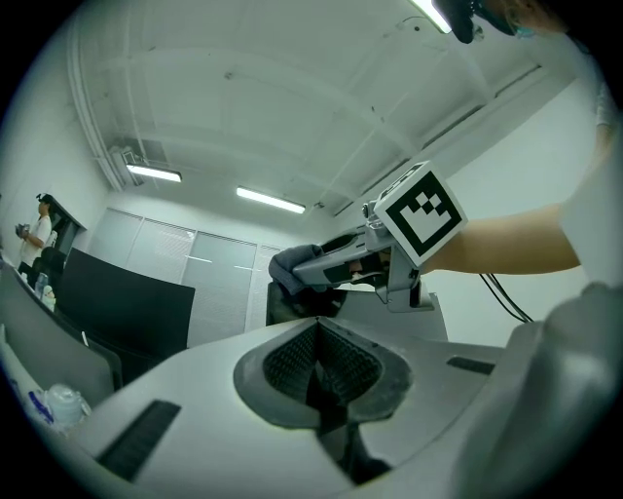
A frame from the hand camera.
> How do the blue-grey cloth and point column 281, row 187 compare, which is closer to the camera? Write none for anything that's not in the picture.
the blue-grey cloth
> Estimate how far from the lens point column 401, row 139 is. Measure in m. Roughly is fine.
1.7 m
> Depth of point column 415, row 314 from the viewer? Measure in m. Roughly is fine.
0.3 m
